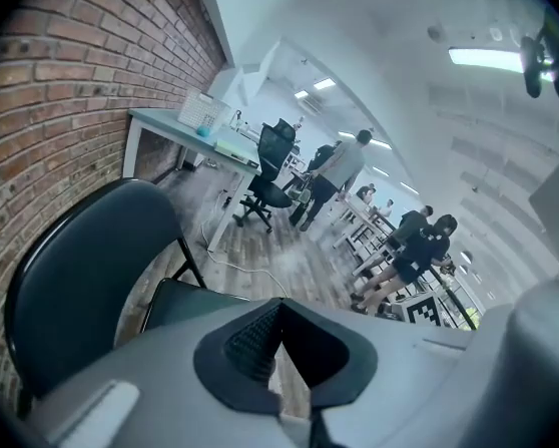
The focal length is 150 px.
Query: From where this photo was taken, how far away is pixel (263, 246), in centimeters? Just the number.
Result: 158.6
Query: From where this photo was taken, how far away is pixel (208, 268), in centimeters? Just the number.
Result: 101.4
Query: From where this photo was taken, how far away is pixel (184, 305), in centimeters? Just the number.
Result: 41.7
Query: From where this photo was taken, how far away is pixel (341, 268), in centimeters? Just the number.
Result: 221.3
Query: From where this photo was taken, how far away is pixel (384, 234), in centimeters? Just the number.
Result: 279.5
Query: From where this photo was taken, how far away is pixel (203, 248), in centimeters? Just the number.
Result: 111.6
